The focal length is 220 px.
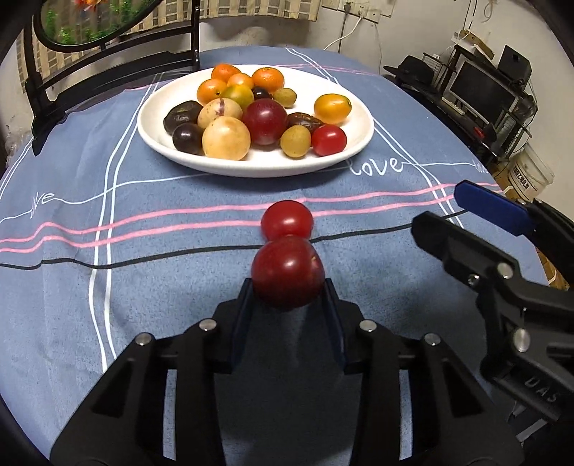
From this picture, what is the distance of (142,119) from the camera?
0.521 ft

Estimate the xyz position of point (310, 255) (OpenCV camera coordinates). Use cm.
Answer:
(1.2, 1.4, 10.6)

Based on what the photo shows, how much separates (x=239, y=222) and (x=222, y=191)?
1.26 inches

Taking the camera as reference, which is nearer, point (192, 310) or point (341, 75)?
point (192, 310)

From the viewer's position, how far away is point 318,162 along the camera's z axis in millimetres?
146

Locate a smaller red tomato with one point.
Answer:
[287,219]

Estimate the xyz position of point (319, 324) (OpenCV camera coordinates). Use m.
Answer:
(0.019, 0.057, 0.120)

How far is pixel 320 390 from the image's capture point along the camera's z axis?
0.097 m

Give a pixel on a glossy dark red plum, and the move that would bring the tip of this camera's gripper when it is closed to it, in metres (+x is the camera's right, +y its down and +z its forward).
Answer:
(287, 276), offset (0.000, -0.012, -0.031)

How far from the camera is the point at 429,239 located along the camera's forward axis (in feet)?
0.269

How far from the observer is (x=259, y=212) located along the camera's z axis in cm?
15.8

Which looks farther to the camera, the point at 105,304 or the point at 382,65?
the point at 382,65

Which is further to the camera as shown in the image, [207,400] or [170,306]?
[170,306]

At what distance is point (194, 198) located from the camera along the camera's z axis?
0.513ft

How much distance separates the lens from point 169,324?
10.6 centimetres

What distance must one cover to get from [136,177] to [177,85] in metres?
0.154

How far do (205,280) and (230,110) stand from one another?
13.6 centimetres

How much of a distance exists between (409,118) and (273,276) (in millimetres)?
335

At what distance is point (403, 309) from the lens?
0.128m
